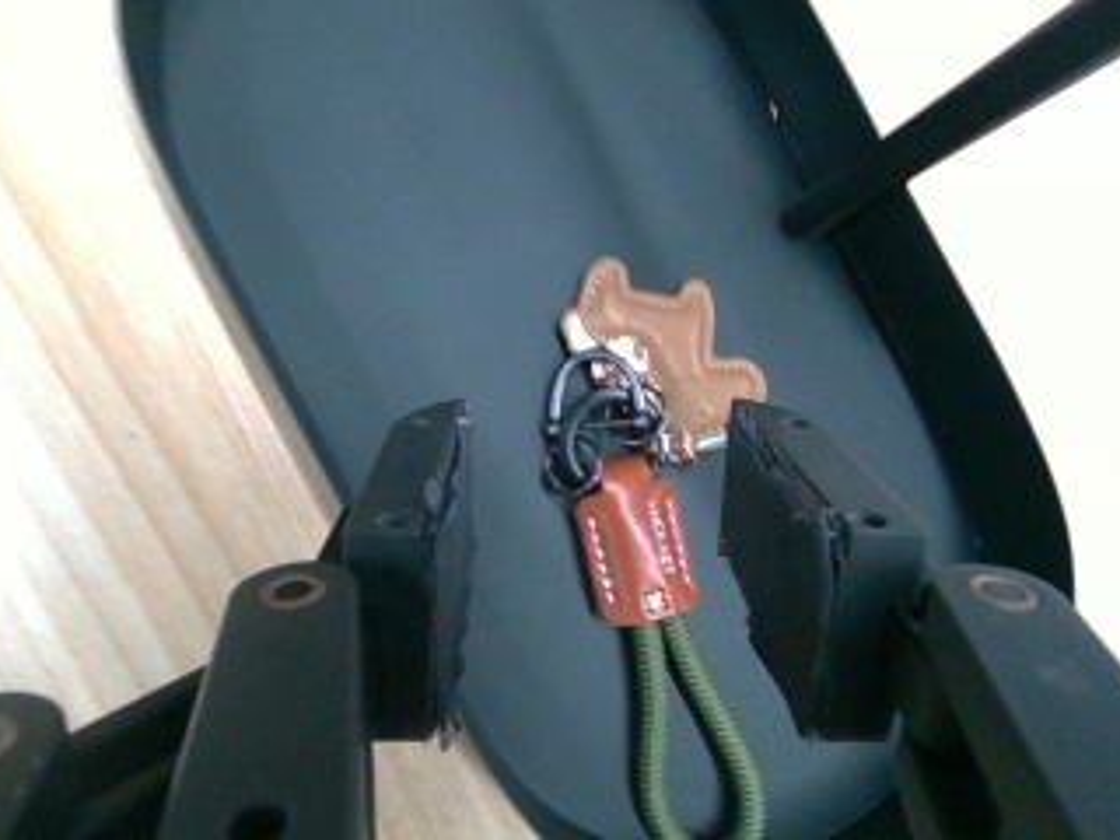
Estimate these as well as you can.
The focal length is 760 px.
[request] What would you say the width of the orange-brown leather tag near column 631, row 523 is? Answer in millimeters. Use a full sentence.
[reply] The true width of the orange-brown leather tag near column 631, row 523 is 26 mm.
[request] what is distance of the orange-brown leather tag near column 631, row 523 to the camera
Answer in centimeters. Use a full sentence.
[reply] From the viewpoint of this photo, the orange-brown leather tag near column 631, row 523 is 18.9 cm away.
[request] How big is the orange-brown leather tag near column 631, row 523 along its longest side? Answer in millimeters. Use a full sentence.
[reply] The longest measurement of the orange-brown leather tag near column 631, row 523 is around 40 mm.
